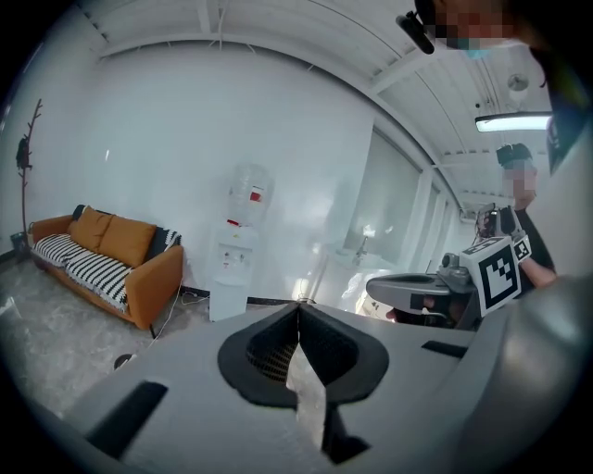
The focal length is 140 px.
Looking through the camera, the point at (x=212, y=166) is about 41.2 inches away.
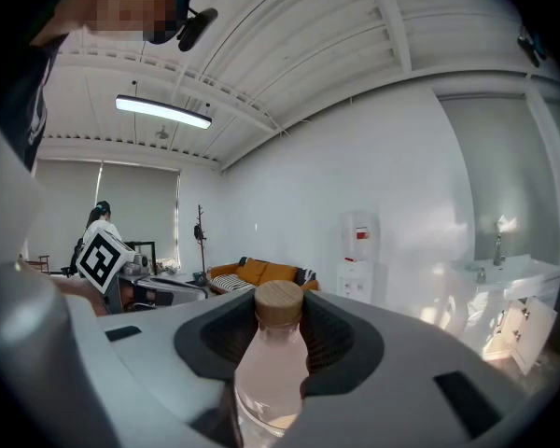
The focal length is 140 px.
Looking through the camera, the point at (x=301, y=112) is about 65.8 inches away.
